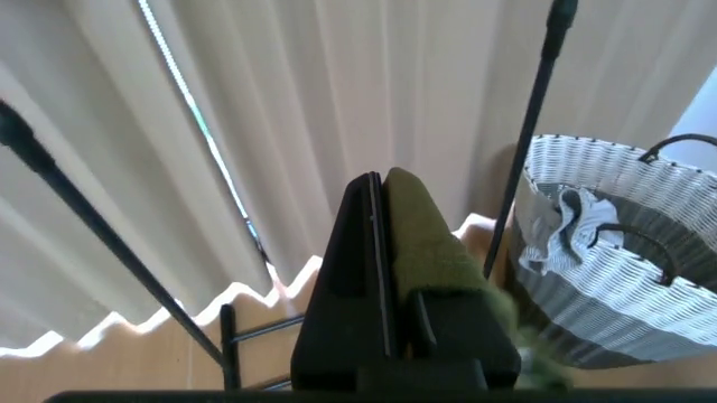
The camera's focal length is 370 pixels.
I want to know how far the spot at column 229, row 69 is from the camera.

about 684 millimeters

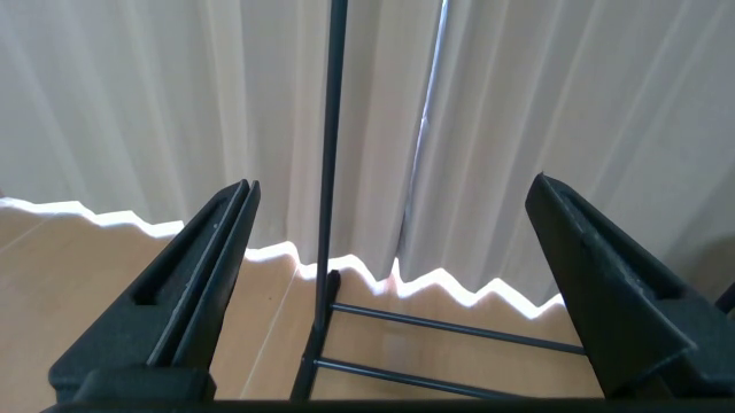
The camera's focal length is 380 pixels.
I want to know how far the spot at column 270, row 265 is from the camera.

about 1084 millimeters

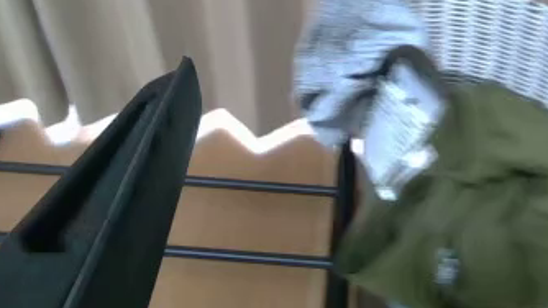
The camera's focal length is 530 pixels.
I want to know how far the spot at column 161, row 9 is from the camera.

about 948 millimeters

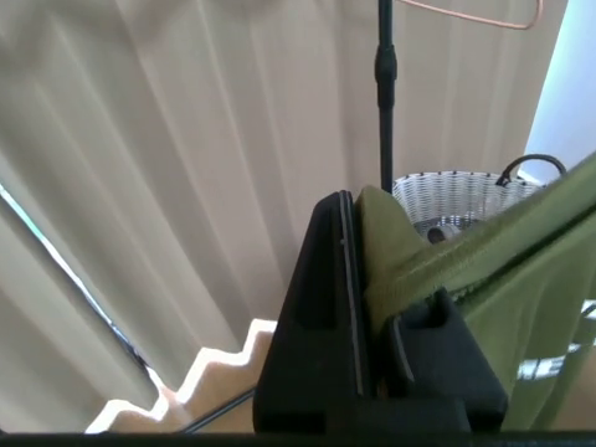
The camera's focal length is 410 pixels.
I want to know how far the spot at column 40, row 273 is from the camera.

about 754 millimeters

